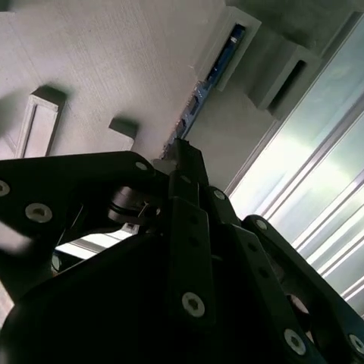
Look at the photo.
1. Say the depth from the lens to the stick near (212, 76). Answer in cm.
15
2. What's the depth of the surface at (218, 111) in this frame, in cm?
18
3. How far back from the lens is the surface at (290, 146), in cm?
20
